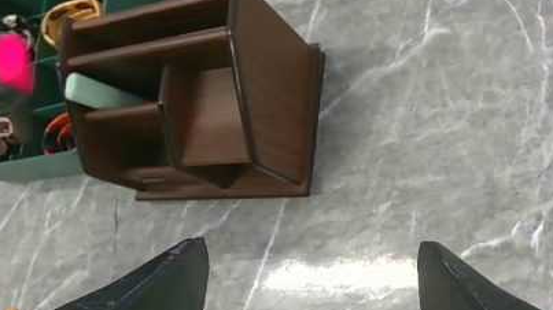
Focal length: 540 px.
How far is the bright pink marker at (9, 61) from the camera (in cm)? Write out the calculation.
Physical size ≈ 2.9 cm
Endpoints: (4, 34), (14, 88)
Size in pixels = √((14 − 4)² + (88 − 34)²) = 55 px
Depth = focal length × physical size ÷ size in pixels = 540 × 2.9 ÷ 55 = 28.5 cm
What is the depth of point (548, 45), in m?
0.43
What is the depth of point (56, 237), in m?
0.61
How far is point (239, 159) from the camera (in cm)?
42.1
